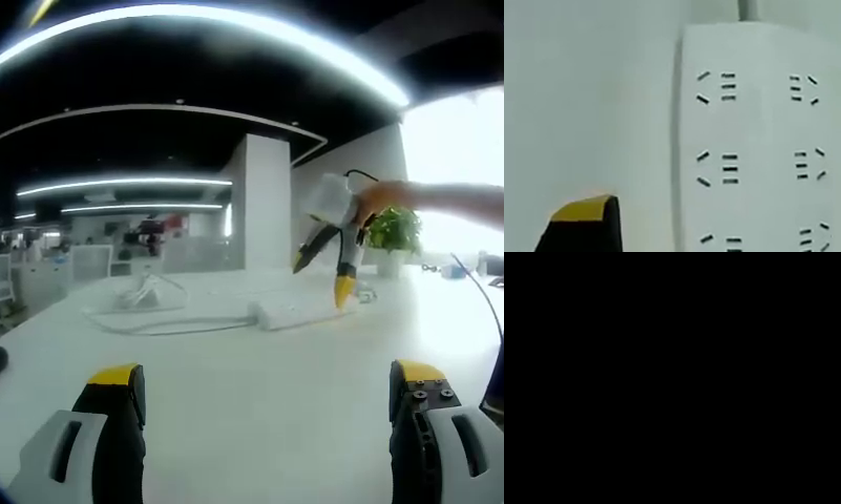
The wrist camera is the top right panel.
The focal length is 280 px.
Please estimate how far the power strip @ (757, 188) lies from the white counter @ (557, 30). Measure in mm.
182

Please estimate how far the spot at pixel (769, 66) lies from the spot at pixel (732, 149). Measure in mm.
54

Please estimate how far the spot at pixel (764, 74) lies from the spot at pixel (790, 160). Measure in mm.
53

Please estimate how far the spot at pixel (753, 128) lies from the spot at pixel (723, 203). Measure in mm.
45

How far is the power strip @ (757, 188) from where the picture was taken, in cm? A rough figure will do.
14

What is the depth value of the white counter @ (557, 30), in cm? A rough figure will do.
20

